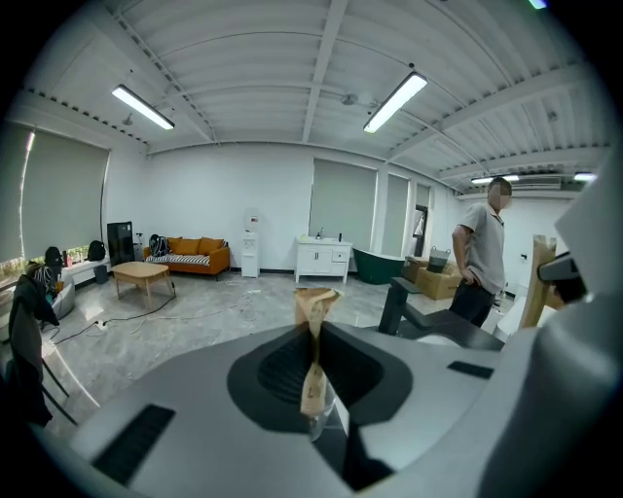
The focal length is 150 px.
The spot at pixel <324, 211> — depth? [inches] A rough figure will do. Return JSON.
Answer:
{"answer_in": 122}
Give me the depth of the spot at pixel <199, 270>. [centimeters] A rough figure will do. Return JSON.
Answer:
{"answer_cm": 220}
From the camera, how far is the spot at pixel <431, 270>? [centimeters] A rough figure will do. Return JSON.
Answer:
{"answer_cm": 228}
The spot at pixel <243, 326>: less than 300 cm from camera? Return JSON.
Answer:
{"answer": true}
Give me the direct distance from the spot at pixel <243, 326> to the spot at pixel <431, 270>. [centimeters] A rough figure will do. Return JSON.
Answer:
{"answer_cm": 311}
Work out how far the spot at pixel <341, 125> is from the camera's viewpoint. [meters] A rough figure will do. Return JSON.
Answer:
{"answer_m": 2.12}
